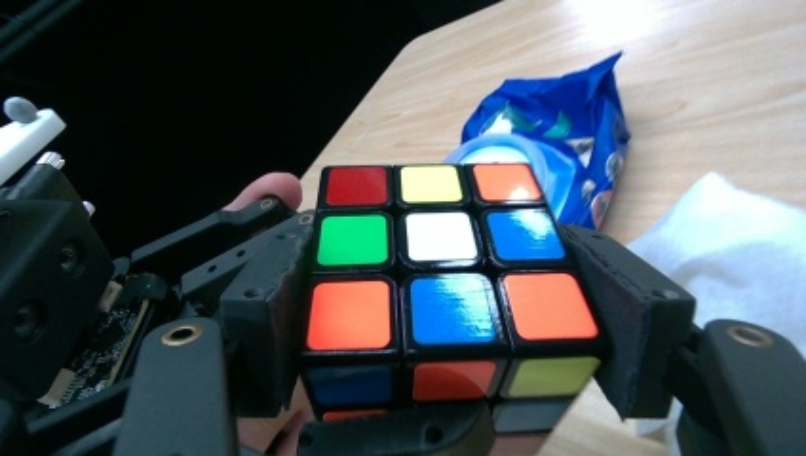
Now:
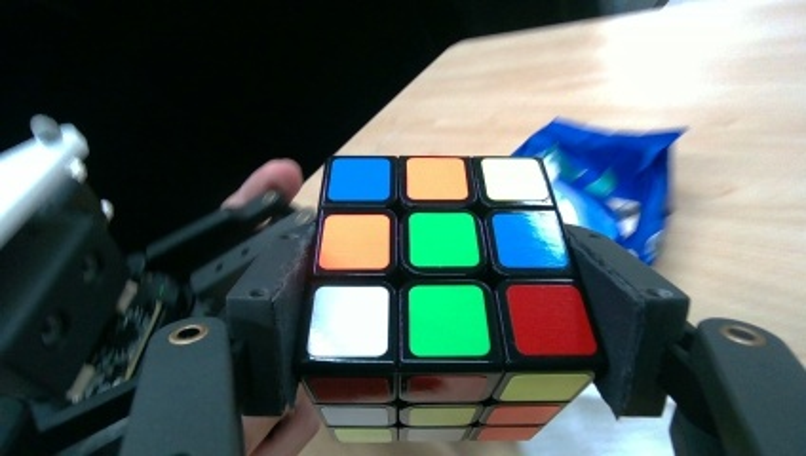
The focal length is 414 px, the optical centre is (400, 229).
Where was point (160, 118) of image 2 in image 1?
[145, 171]
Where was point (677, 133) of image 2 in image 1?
[617, 56]
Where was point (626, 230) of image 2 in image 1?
[585, 162]
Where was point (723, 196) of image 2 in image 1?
[678, 111]
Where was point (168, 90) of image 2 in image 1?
[148, 143]
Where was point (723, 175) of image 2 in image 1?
[675, 92]
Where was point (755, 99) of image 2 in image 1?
[696, 16]
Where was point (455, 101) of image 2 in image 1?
[416, 91]
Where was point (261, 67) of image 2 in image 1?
[235, 105]
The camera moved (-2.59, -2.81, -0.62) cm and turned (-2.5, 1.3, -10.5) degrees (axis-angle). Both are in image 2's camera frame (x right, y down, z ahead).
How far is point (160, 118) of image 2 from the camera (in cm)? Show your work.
Same point in image 1: (145, 171)
Lens distortion: small
With the camera's turn undone = (145, 171) rotated by (2.5, -1.3, 10.5) degrees = (146, 104)
Parallax in x = 146 − 160 = -14 px
Pixels from centre = 146 − 400 = -254 px
Depth = (focal length × move right − pixels from centre × move ahead) / parallax = (414 × (-2.59) − (-254) × (-0.62)) / (-14) = (-1072.26 − 157.48) / (-14) = -1229.74 / (-14) = 87.8 cm
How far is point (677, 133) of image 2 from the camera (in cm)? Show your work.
Same point in image 1: (617, 56)
Lens distortion: small
With the camera's turn undone = (617, 56) rotated by (2.5, -1.3, 10.5) degrees = (638, 79)
Parallax in y = 79 − 133 = -54 px
Pixels from centre = 79 − 229 = -150 px
Depth = (focal length × move down − pixels from centre × move ahead) / parallax = (414 × (-2.81) − (-150) × (-0.62)) / (-54) = (-1163.34 − 93) / (-54) = -1256.34 / (-54) = 23.3 cm
